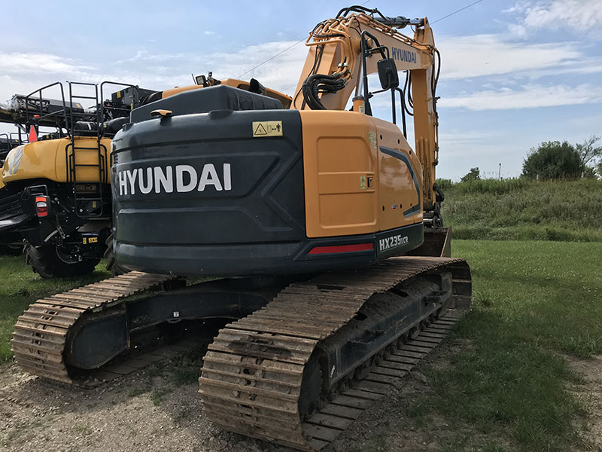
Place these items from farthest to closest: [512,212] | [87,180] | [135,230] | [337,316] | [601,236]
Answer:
[512,212]
[601,236]
[87,180]
[135,230]
[337,316]

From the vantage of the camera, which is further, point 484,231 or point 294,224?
point 484,231

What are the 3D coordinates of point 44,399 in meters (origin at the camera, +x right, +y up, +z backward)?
(-2.04, -1.38, -4.18)

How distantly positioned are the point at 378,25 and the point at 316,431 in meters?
5.35

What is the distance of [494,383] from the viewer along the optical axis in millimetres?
4176

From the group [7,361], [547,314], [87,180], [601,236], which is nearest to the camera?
[7,361]

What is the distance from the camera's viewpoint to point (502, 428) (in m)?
3.52

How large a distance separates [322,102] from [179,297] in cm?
234

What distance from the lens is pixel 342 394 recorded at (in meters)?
3.86

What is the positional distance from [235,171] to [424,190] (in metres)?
4.89

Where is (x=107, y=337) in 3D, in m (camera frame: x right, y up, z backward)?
(-1.66, -0.96, -4.50)

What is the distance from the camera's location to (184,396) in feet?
13.6

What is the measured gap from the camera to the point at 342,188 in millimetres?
3844

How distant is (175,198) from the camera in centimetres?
390

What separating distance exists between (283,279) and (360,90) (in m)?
1.86

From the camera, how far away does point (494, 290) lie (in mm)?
7812

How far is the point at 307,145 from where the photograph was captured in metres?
3.76

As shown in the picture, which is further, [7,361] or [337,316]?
[7,361]

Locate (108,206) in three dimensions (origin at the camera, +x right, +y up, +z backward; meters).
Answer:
(-3.08, 0.31, -8.41)

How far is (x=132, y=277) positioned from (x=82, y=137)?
403cm

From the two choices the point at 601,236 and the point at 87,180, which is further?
the point at 601,236

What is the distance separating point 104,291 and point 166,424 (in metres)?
1.54

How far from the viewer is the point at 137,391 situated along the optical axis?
4.27 meters
